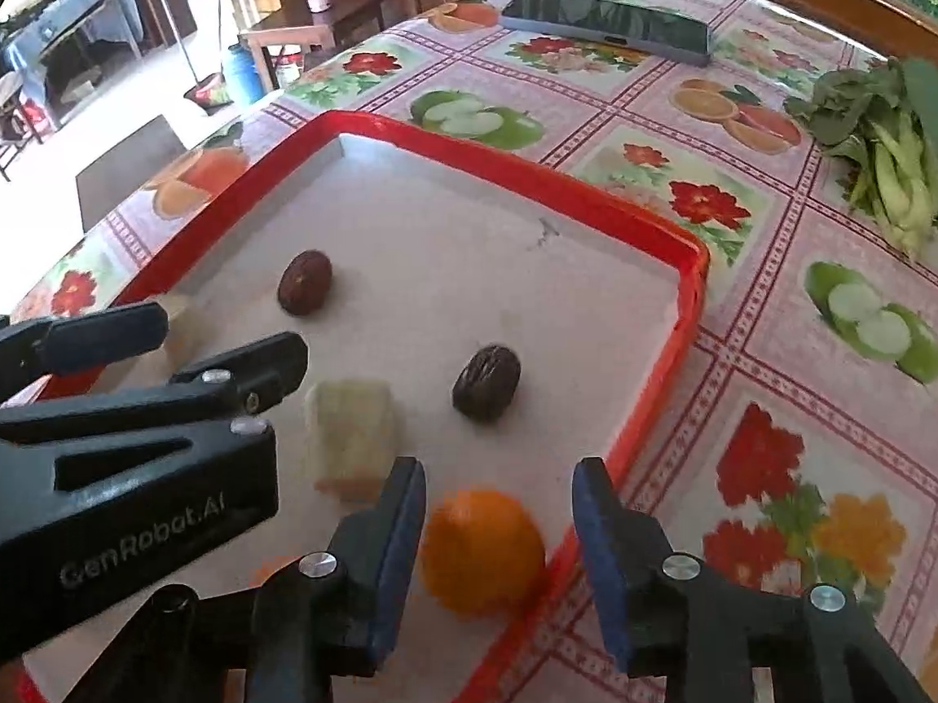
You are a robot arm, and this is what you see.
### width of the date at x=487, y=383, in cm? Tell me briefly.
Width-wise, the date at x=487, y=383 comes in at 1.9 cm.

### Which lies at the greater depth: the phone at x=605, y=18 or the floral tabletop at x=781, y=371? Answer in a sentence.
Between the floral tabletop at x=781, y=371 and the phone at x=605, y=18, the one that lies farther from the camera is the phone.

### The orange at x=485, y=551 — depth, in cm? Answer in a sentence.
The camera is separated from the orange at x=485, y=551 by 11.7 cm.

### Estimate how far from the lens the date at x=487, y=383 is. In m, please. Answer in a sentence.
The z-distance from the camera to the date at x=487, y=383 is 0.159 m.

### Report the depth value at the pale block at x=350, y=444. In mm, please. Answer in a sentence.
Along the camera's viewing axis, the pale block at x=350, y=444 is 139 mm out.

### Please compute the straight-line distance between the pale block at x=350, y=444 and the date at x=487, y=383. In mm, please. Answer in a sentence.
The real-world distance between the pale block at x=350, y=444 and the date at x=487, y=383 is approximately 47 mm.

